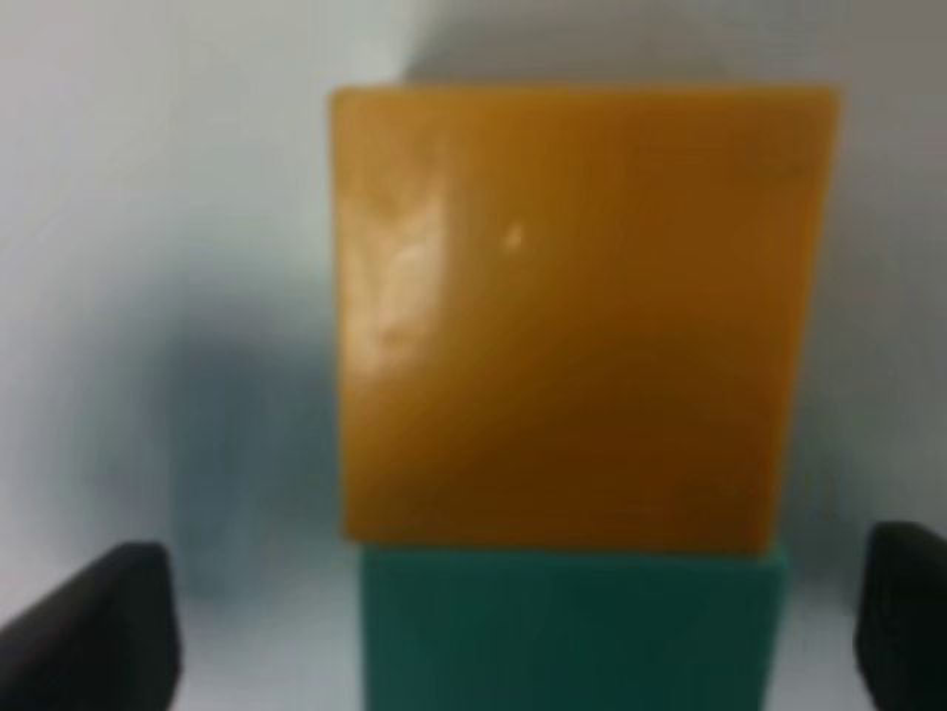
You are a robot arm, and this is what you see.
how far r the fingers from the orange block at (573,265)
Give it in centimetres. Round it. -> Close to 5 cm.
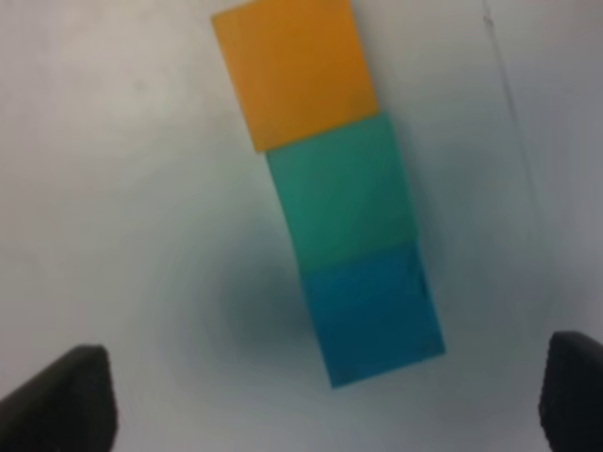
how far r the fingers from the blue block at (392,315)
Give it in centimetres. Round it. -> Close to 10 cm.
